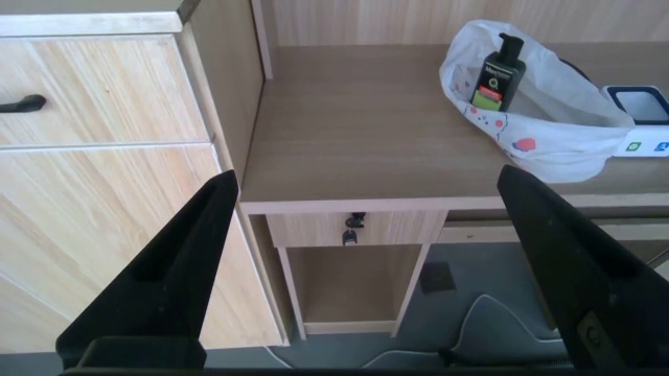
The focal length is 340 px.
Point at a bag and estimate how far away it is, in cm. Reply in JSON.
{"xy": [562, 126], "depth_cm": 47.7}
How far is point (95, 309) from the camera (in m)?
0.073
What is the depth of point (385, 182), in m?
0.524
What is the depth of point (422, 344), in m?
1.053
